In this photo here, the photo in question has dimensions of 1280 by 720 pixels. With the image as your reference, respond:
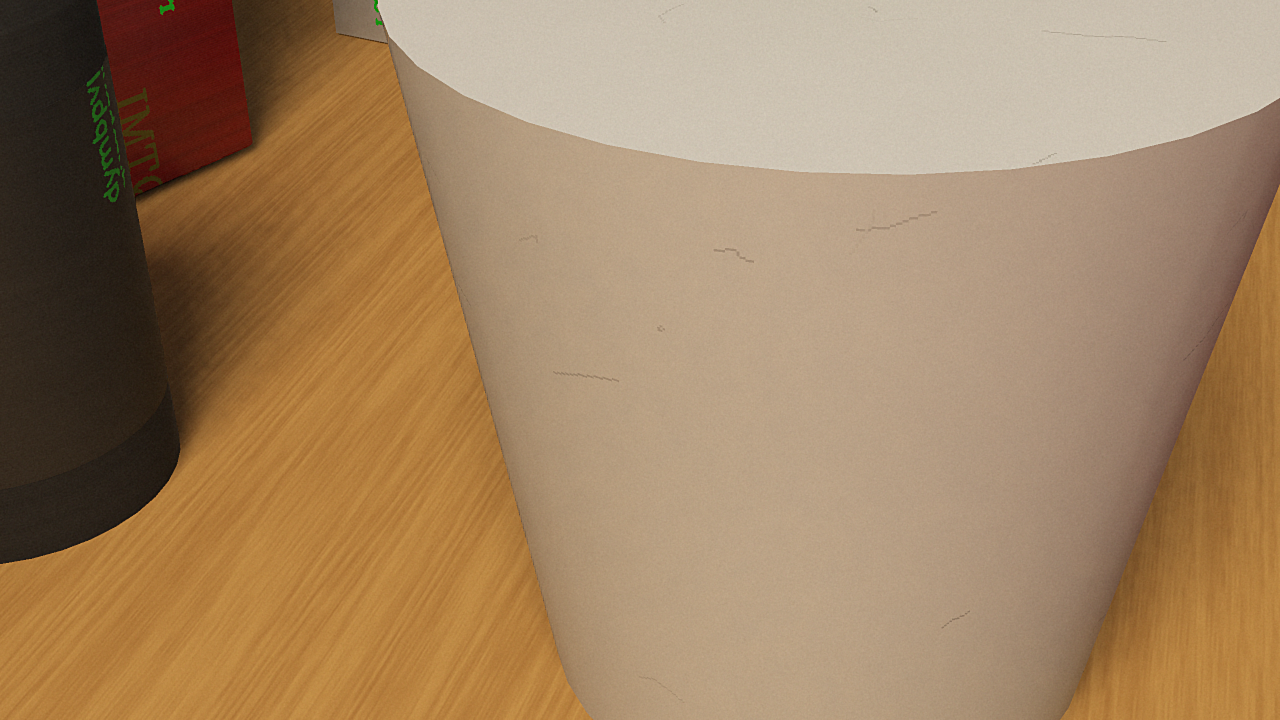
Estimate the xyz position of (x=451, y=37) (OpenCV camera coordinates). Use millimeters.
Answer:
(-22, -38, 203)

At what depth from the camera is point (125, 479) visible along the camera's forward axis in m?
0.30

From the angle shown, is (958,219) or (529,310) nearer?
(958,219)

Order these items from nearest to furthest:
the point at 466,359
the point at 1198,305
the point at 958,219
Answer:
the point at 958,219 < the point at 1198,305 < the point at 466,359

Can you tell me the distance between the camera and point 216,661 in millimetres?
270

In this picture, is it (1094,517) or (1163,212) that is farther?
(1094,517)

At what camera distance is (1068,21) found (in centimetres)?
20.4

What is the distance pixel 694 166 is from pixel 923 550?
60 millimetres

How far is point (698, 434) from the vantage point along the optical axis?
0.651 feet

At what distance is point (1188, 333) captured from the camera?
203 mm

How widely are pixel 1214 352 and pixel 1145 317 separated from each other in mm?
161

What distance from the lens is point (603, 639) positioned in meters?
0.24

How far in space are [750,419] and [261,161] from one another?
26.1 cm

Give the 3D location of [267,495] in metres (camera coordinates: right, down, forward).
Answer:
(-0.066, 0.024, 0.307)

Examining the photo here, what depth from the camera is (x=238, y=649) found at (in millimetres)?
272

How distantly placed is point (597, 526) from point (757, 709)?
3.4 centimetres

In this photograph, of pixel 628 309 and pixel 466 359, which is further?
pixel 466 359

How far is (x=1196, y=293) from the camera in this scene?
19.7 centimetres

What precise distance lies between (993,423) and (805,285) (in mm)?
31

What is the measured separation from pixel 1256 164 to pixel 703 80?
2.42 inches

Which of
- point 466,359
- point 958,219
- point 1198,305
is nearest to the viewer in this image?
point 958,219

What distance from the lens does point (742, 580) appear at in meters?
0.21

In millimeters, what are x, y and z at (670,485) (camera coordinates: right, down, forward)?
(4, 15, 206)
